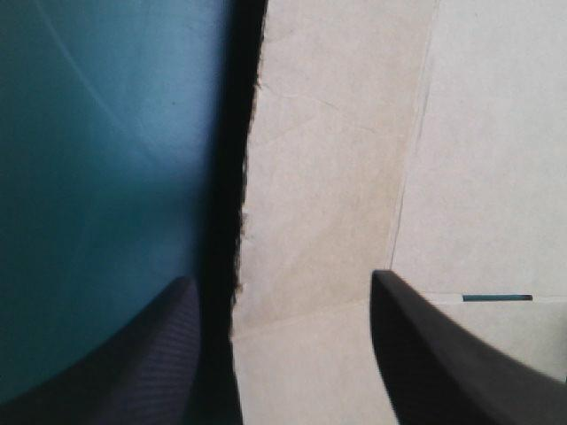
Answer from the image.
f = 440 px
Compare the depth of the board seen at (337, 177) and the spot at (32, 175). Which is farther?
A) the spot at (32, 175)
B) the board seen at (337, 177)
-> B)
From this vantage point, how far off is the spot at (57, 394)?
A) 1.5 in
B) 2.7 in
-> B)
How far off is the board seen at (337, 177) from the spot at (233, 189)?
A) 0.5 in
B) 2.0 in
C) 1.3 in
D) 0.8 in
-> B)
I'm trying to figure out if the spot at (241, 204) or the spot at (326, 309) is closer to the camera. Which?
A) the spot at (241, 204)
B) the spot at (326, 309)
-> A)
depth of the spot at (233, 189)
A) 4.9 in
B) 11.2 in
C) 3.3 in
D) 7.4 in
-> D)
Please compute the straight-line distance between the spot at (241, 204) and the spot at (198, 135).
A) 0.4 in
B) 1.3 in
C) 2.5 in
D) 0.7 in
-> B)
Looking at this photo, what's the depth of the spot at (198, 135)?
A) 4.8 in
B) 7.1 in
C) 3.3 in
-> B)
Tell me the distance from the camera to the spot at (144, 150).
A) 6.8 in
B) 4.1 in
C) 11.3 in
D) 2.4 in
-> A)
